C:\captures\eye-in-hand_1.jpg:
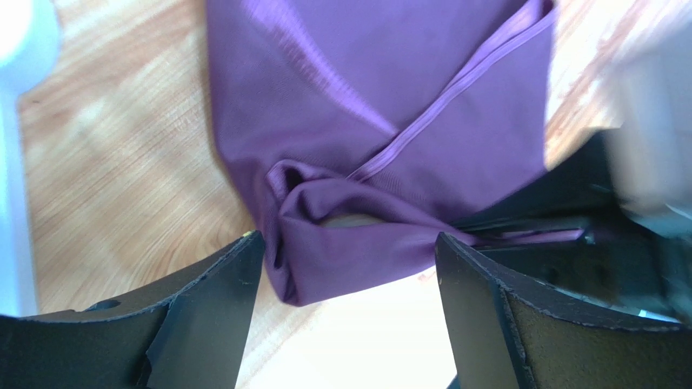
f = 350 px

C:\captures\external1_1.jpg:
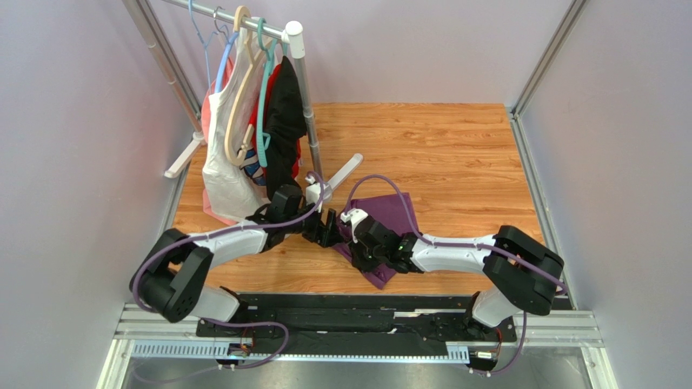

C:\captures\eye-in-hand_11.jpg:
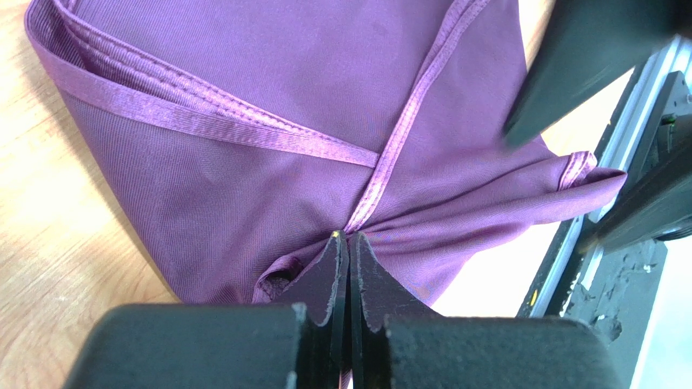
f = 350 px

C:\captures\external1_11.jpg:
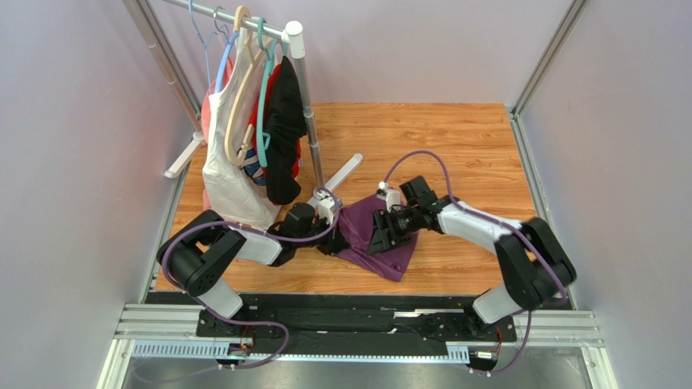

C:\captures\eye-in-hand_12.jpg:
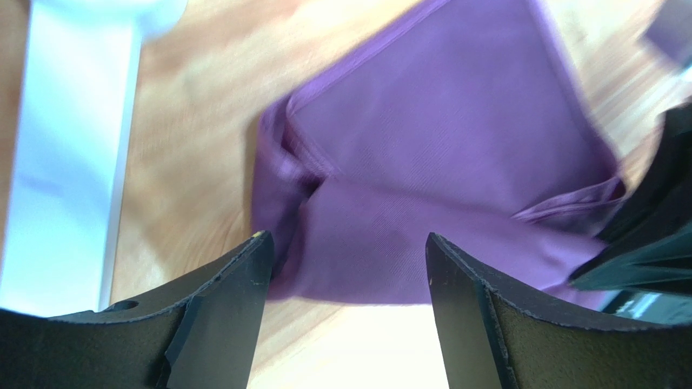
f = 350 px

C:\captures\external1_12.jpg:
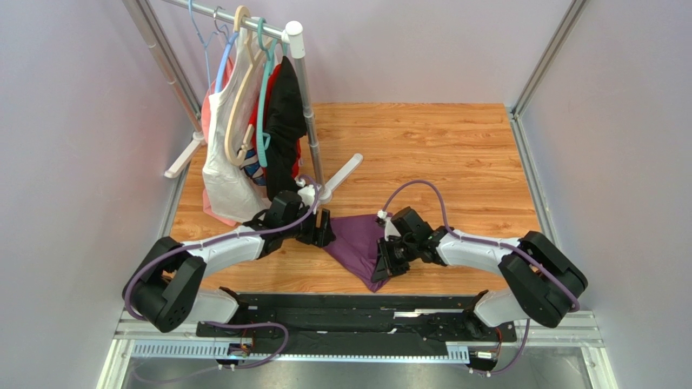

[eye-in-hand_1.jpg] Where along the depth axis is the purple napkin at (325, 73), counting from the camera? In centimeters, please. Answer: Depth: 18.9 cm.
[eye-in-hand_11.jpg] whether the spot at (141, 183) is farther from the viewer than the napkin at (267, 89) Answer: No.
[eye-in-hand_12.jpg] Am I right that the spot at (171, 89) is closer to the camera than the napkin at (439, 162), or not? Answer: Yes.
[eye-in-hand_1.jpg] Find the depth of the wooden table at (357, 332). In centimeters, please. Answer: Close to 20.4 cm.
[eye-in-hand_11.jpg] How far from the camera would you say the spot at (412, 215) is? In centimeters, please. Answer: The spot at (412, 215) sits about 16.8 cm away.
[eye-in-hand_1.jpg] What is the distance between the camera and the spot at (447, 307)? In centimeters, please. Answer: Its depth is about 12.8 cm.
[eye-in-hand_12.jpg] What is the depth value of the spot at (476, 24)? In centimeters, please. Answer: Estimated at 20.9 cm.
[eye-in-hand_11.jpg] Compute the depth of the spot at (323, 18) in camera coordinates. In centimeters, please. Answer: 15.8 cm, roughly.
